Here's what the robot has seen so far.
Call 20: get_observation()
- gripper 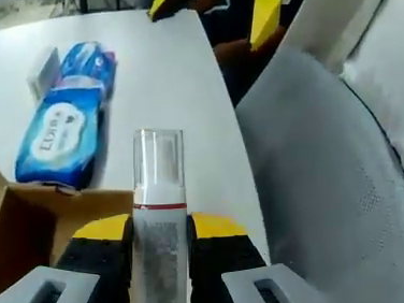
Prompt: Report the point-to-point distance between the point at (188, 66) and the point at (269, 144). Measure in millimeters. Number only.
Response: 251

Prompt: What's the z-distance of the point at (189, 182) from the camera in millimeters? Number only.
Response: 310

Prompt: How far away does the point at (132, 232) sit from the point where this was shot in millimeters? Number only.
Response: 108

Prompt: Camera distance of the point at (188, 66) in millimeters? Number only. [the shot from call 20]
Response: 467

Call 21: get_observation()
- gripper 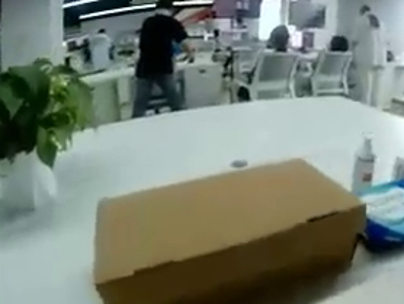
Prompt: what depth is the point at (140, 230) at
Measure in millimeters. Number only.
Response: 314

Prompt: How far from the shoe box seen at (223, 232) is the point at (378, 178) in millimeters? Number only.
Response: 414

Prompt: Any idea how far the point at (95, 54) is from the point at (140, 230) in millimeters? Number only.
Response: 5553

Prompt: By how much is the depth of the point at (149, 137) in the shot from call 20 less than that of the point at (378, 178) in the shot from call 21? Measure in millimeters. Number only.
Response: 425

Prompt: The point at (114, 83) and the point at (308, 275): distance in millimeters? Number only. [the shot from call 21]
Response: 3151

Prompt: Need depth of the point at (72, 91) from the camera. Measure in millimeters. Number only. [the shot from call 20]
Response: 325

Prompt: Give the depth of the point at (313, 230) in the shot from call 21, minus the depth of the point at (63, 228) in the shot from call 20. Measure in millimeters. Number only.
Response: 55

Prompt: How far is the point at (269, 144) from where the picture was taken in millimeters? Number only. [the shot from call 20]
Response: 346

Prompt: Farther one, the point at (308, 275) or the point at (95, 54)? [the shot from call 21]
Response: point at (95, 54)

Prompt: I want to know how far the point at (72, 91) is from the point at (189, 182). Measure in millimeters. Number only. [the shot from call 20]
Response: 245

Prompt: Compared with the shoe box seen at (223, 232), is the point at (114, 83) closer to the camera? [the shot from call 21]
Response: no

